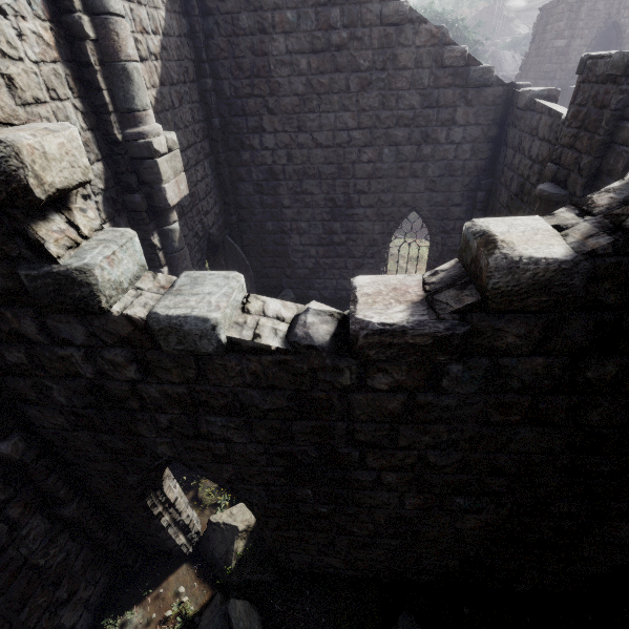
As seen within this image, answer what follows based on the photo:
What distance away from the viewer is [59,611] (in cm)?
530

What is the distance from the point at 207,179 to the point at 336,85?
15.2ft

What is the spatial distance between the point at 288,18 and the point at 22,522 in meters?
12.0

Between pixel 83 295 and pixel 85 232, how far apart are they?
0.71 m

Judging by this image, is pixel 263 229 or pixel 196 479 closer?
pixel 196 479

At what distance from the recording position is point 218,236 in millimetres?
11231

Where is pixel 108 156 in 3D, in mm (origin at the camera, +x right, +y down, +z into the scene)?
(-3799, -2907, 6154)

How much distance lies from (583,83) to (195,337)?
7.63m

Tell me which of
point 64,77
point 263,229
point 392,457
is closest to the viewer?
point 392,457

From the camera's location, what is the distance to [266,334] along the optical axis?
3.19 meters

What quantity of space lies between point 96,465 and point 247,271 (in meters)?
7.51

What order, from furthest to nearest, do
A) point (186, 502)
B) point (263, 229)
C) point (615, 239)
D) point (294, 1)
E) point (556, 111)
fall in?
point (263, 229) > point (294, 1) > point (556, 111) > point (186, 502) > point (615, 239)

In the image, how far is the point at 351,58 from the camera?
9155 mm

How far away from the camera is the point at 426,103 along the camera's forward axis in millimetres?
9598

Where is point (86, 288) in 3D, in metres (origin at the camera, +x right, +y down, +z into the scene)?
(-1.94, -0.22, 2.86)

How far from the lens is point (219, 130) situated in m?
10.4

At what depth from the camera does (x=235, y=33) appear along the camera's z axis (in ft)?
29.9

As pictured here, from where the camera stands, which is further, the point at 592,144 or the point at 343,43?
the point at 343,43

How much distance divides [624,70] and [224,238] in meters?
9.60

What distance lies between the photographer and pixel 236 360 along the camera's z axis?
10.7 ft

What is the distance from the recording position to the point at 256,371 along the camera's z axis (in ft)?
10.8

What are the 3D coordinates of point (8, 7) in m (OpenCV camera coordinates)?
(-3.99, -4.01, 4.33)

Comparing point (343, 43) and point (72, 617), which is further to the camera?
point (343, 43)
